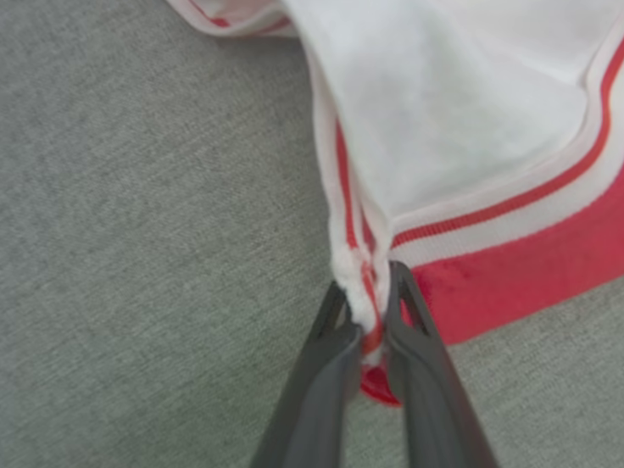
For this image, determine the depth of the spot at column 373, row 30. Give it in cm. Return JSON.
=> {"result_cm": 10.3}
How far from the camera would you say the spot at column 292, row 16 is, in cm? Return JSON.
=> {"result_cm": 10.2}
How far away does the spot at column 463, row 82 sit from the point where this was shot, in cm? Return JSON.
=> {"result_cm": 10.6}
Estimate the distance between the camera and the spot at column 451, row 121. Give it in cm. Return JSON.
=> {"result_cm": 10.8}
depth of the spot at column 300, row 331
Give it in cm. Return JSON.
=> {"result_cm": 11.4}
